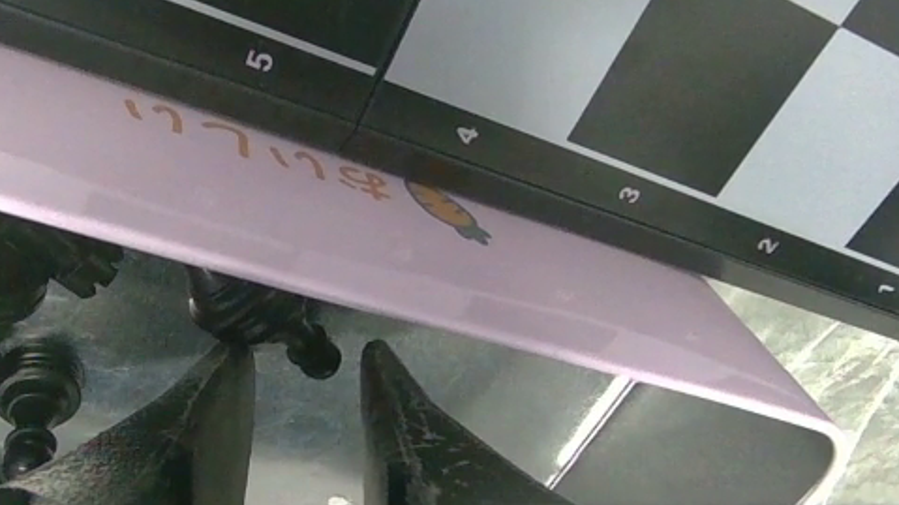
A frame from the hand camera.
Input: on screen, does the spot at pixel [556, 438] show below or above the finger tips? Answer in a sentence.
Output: The spot at pixel [556, 438] appears below the finger tips in the 2D image.
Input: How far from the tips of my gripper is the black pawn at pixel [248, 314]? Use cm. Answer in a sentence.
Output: The distance separating the black pawn at pixel [248, 314] from the fingertips is 2.2 cm.
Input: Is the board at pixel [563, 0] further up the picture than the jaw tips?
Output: Yes.
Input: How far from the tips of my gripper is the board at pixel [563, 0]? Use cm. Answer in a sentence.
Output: The distance separating the board at pixel [563, 0] from the fingertips is 7.4 cm.
